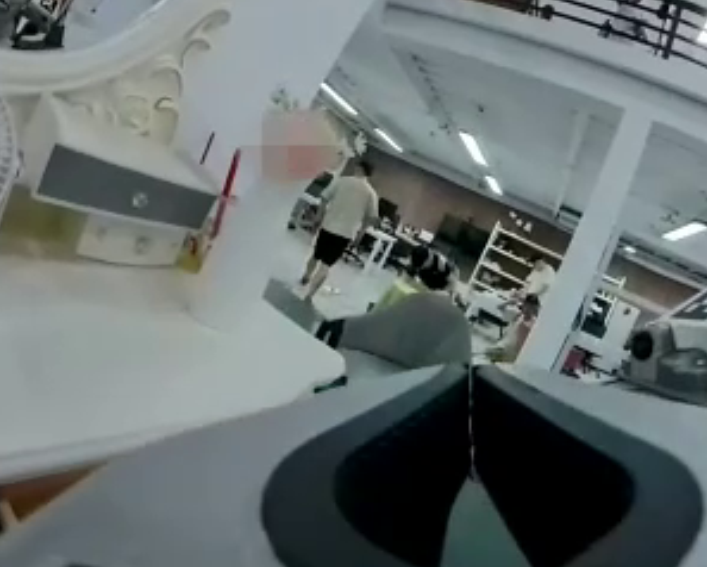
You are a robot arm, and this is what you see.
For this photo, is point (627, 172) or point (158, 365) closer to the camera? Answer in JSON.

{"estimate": "point (158, 365)"}

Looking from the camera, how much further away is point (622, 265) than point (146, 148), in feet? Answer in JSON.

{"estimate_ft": 11.6}

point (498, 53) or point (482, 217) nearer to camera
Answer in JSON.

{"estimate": "point (498, 53)"}

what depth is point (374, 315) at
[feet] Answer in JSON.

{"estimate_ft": 4.2}

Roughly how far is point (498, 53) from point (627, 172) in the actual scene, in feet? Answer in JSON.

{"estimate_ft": 4.7}

